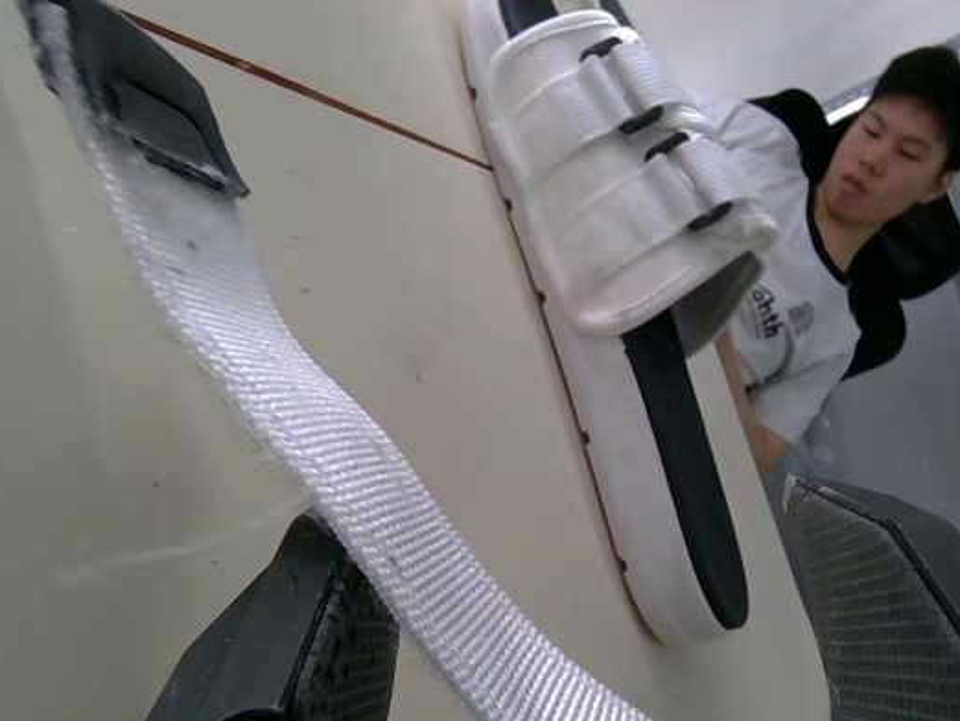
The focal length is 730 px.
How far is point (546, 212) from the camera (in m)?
0.246
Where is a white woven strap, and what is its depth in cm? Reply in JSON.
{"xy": [627, 83], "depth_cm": 23.9}
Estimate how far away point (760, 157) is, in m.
1.027
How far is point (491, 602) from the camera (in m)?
0.081
